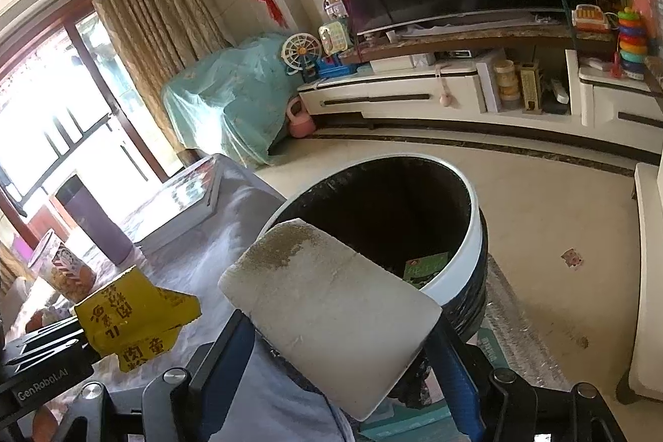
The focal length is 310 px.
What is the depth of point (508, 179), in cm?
87.3
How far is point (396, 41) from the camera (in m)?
1.125
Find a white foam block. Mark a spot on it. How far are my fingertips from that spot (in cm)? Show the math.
Where the fingertips would meet: pixel (337, 318), depth ≈ 12.9 cm
White foam block: pixel (330, 316), depth ≈ 9.0 cm
Ahead = object depth - fingertip depth = 9.0 - 12.9 = -3.9 cm
Right of the fingertips ≈ -0.2 cm
Down from the fingertips ≈ -1.2 cm
Straight-line distance = √(ahead² + right² + down²) = √((-3.9)² + (-0.2)² + (-1.2)²) = 4.1 cm
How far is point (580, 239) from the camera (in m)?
0.607
